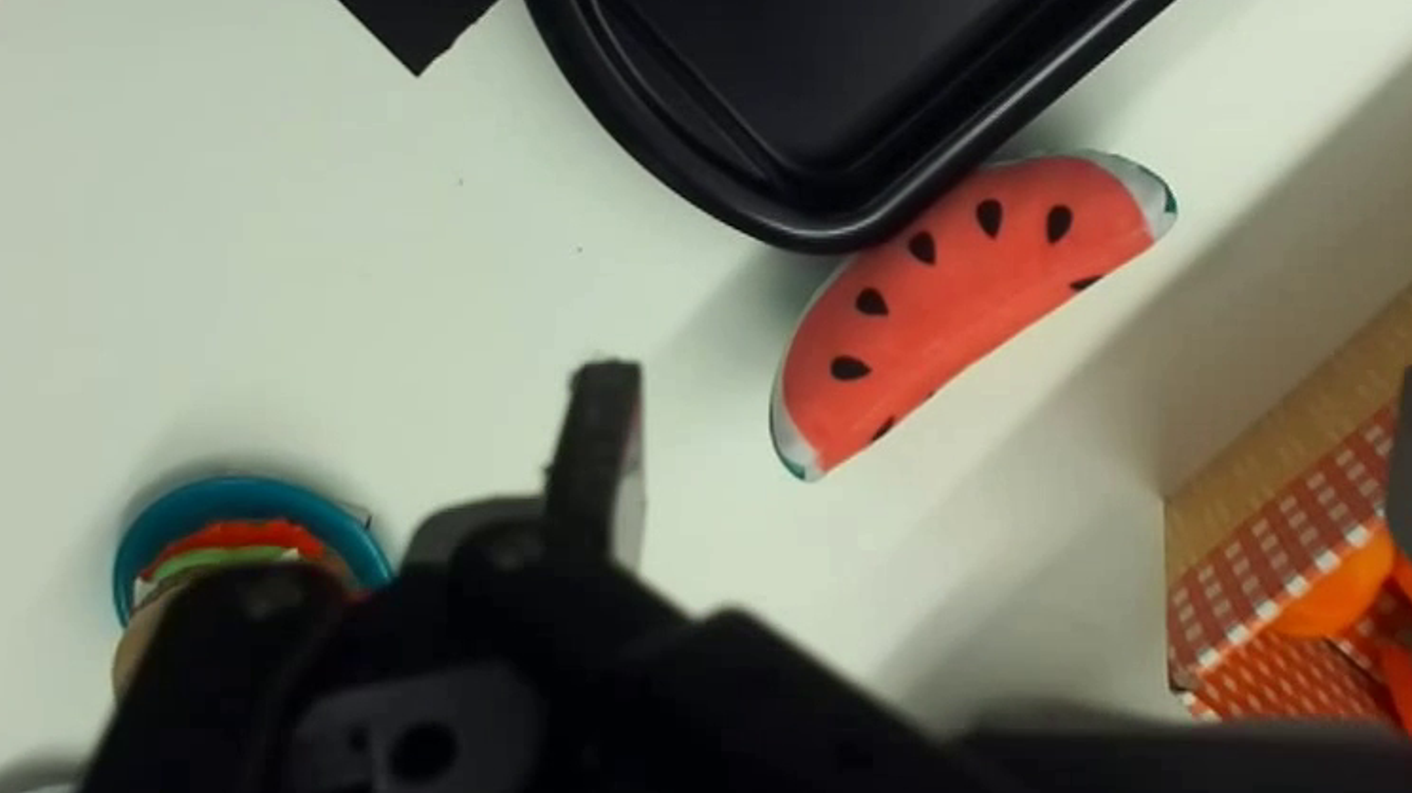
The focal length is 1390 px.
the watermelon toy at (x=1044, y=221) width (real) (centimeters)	4.3
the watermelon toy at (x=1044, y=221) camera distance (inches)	15.6
